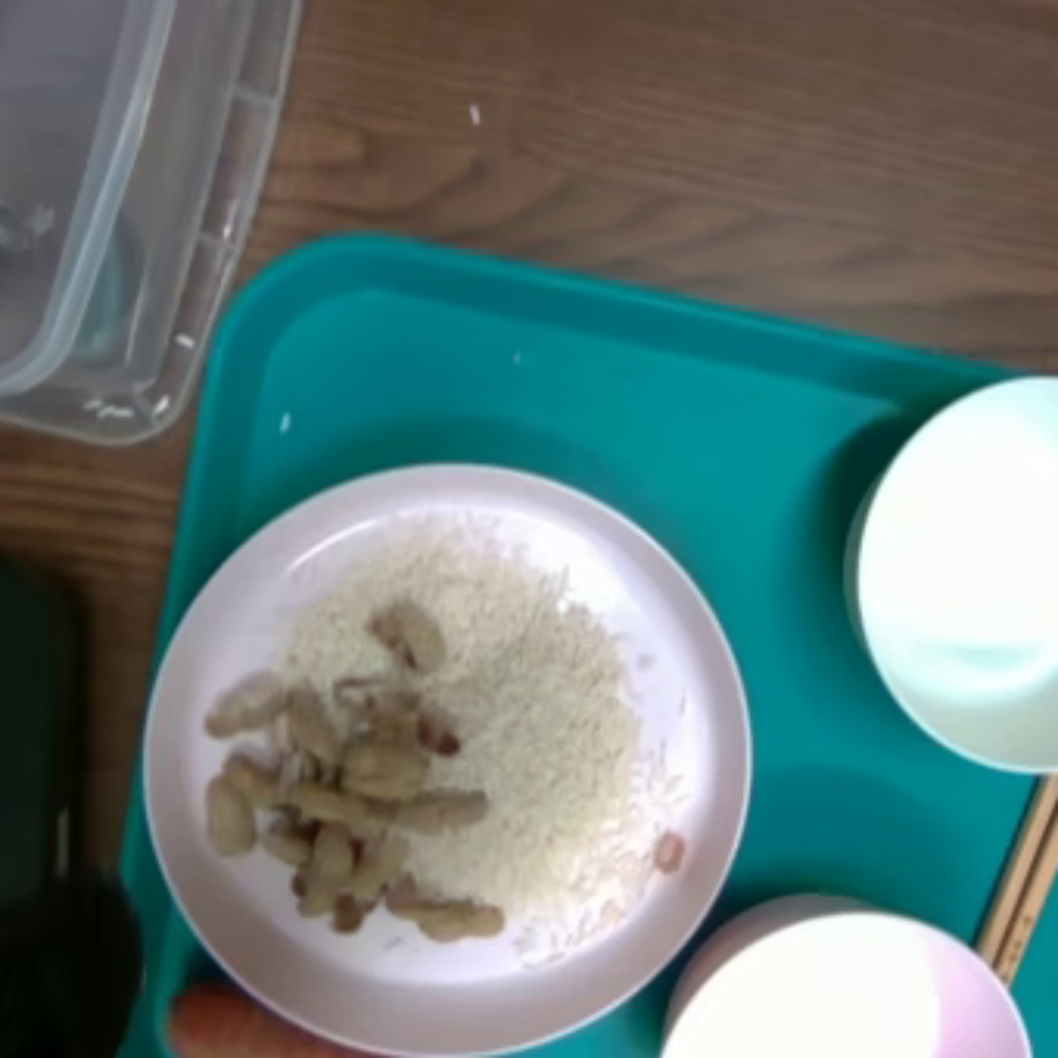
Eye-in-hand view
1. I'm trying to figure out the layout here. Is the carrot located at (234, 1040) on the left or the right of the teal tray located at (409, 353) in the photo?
Left.
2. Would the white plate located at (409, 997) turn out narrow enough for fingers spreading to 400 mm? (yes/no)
Yes.
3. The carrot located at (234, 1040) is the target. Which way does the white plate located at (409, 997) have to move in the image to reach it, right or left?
Left.
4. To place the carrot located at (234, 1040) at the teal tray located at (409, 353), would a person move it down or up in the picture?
Up.
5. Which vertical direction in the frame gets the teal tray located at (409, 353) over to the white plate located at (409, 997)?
Down.
